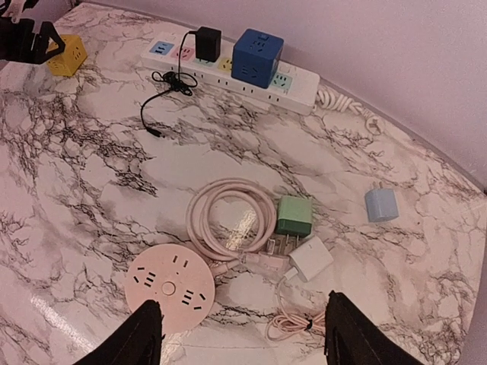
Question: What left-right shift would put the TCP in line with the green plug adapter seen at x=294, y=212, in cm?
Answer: 6.9 centimetres right

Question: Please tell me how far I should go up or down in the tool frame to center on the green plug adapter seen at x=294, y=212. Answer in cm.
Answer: 8.1 centimetres down

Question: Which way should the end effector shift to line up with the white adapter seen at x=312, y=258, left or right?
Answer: Right

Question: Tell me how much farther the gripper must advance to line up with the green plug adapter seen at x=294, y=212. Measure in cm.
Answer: 19.9 centimetres

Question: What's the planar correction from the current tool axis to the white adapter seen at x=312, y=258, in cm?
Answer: 8.7 centimetres right, 11.9 centimetres down

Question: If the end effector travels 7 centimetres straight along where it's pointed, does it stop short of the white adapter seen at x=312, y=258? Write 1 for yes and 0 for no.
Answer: 1

